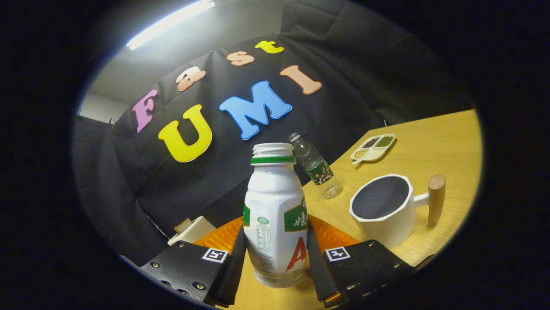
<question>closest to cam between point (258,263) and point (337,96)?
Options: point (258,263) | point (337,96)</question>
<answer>point (258,263)</answer>
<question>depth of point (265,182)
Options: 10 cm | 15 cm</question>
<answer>10 cm</answer>
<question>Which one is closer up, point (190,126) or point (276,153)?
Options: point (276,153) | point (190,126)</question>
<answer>point (276,153)</answer>
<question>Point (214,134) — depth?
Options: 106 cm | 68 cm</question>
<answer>68 cm</answer>
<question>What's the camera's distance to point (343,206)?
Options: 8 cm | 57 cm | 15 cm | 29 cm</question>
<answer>29 cm</answer>
